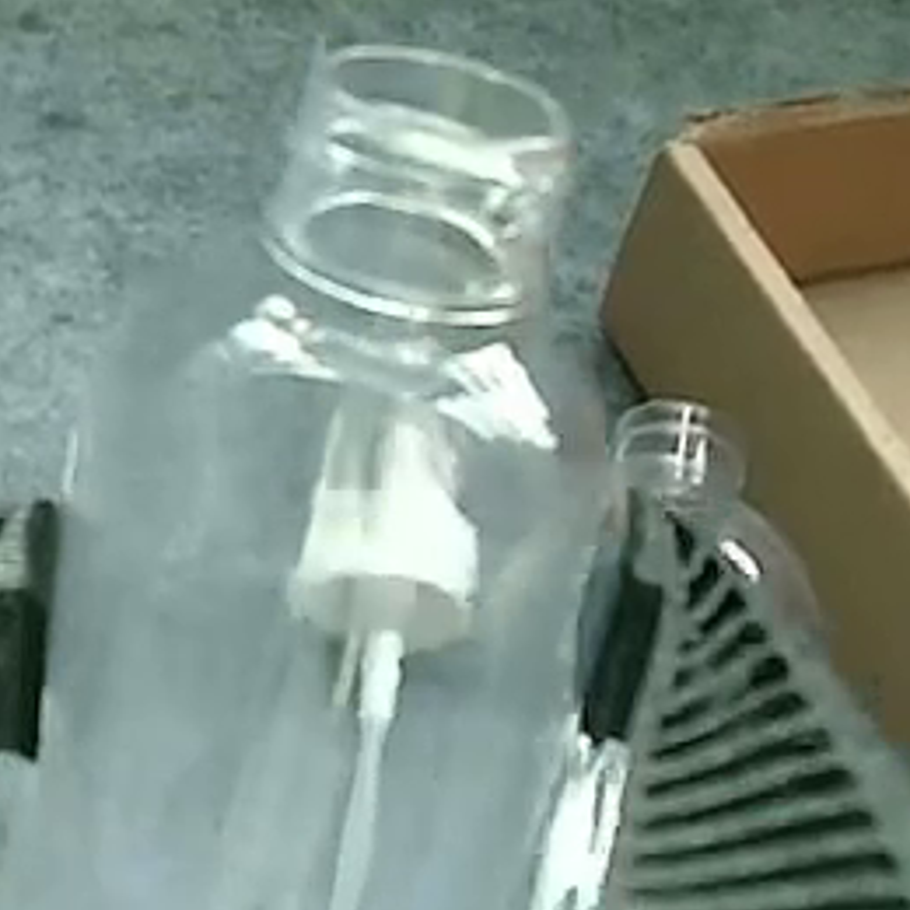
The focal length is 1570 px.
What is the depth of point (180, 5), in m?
0.313
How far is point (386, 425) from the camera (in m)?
0.123
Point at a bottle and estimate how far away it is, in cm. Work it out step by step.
Pixel: (264, 859)
Opposite edges: (68, 534), (573, 633)
Size in the image = sqrt((573 - 68)^2 + (633 - 534)^2) = 515 px
True size: about 4.1 cm
Distance = focal length * true size / size in the image = 1570 * 4.1 / 515 = 12.5 cm
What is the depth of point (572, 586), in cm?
12.3
